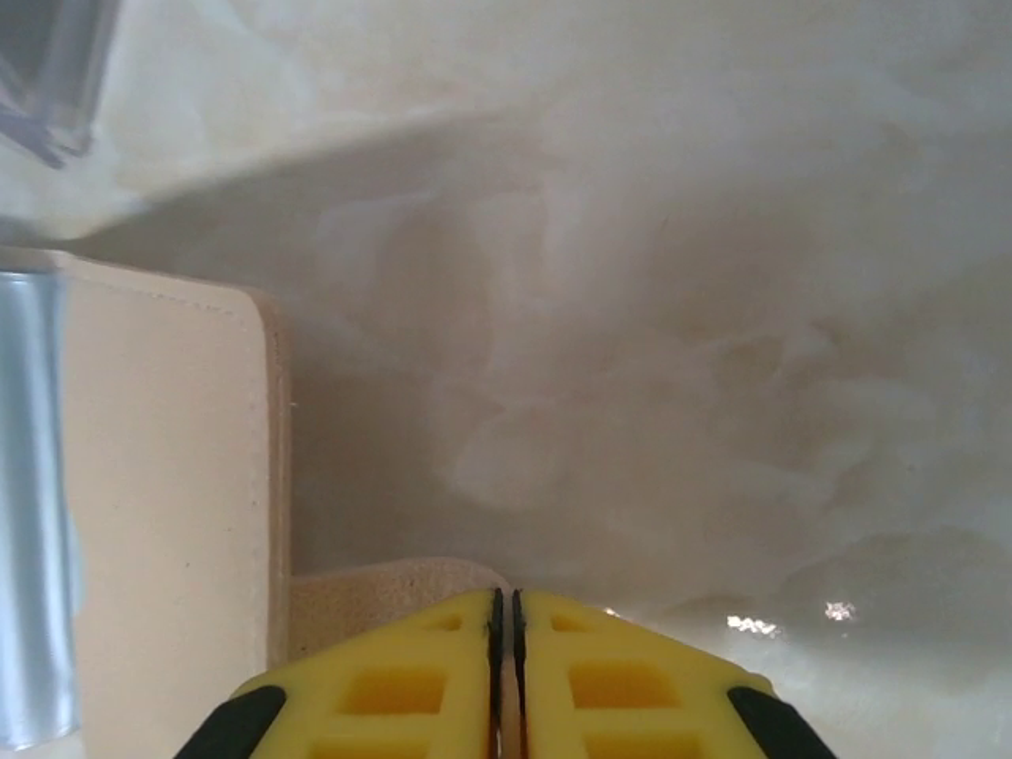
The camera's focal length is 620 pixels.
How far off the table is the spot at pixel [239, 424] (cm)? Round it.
2

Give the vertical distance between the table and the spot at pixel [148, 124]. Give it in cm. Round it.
0

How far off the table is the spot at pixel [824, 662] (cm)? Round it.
0

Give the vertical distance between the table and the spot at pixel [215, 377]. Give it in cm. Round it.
2

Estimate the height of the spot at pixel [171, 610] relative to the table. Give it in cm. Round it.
2

